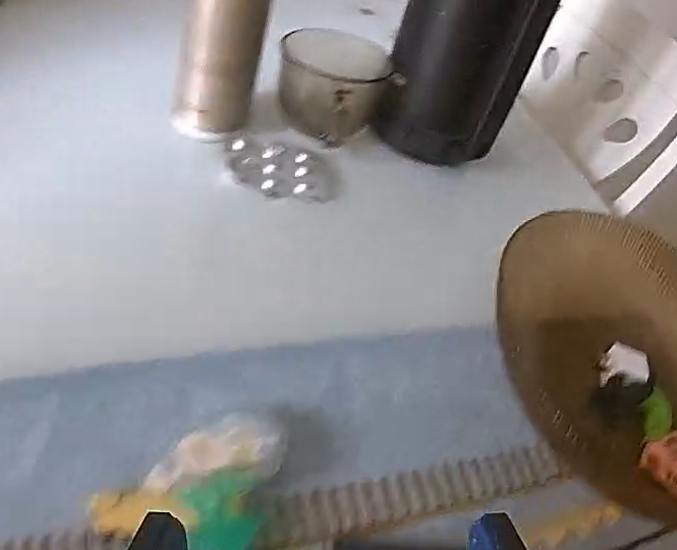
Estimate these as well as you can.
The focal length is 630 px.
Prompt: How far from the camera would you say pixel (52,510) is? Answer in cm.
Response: The camera is 28.0 centimeters from pixel (52,510).

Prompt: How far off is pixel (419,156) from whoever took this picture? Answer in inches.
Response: 23.0 inches.

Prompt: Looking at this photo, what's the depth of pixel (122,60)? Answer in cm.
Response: It's about 61.2 centimeters away.

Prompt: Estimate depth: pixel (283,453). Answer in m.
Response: Roughly 0.323 meters from the viewpoint.

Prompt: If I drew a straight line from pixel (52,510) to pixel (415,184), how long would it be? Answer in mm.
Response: ~409 millimeters

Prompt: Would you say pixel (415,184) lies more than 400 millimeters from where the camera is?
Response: Yes.

